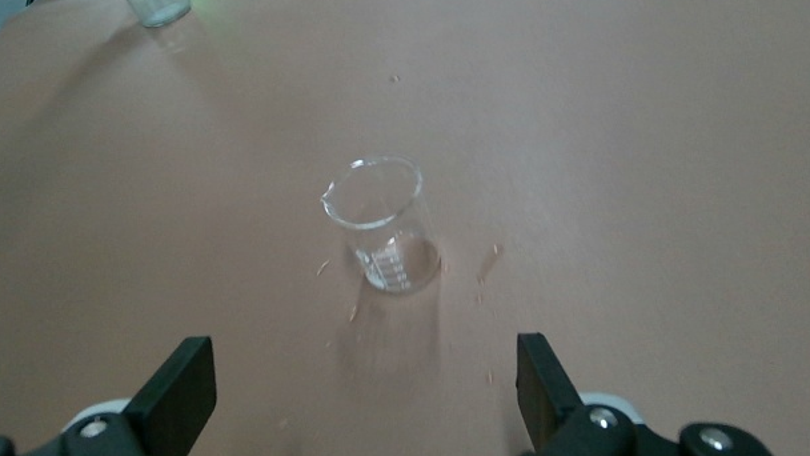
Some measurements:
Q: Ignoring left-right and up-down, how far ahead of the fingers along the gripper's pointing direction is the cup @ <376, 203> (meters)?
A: around 0.170 m
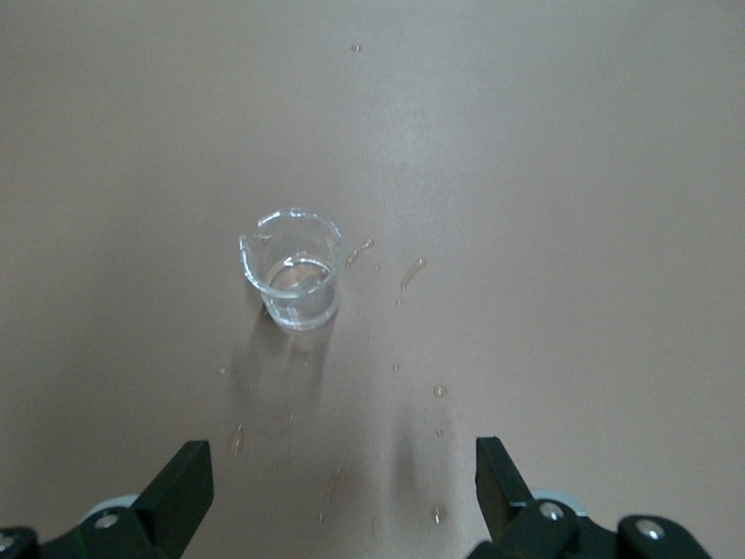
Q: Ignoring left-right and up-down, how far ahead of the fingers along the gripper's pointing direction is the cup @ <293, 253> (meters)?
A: around 0.130 m
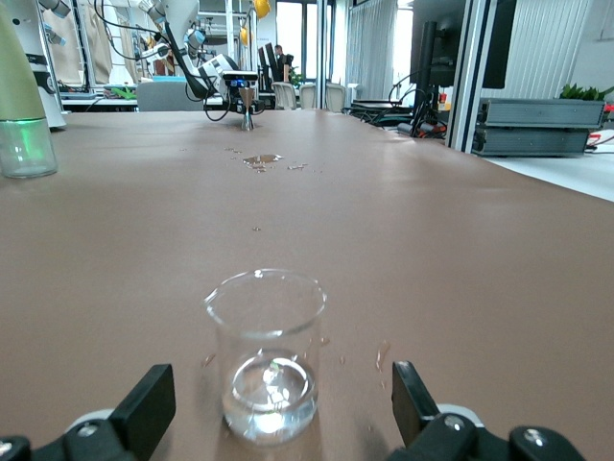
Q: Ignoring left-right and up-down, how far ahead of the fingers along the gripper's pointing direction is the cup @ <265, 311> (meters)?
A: around 0.085 m
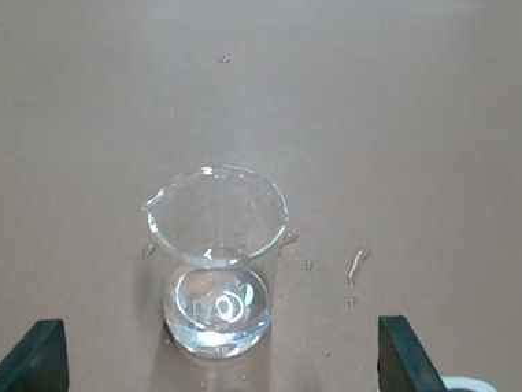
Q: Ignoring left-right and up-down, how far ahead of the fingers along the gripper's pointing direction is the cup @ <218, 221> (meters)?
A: around 0.103 m
